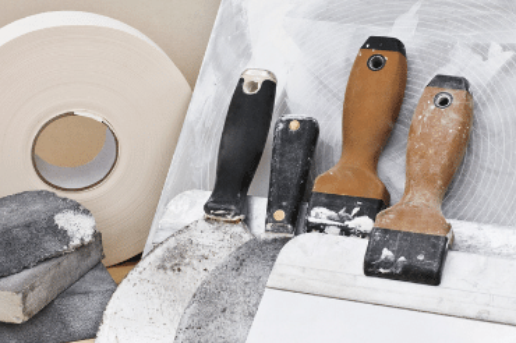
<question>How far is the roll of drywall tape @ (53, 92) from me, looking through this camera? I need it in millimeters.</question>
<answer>846 mm</answer>
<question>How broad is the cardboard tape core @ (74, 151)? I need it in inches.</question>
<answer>2.6 in</answer>
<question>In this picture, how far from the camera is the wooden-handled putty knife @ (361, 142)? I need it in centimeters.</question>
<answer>76.6 cm</answer>
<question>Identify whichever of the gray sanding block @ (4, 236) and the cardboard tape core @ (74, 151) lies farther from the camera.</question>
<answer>The cardboard tape core</answer>
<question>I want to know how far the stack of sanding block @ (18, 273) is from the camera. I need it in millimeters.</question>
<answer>720 mm</answer>
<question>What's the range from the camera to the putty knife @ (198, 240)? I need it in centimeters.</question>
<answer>76.6 cm</answer>
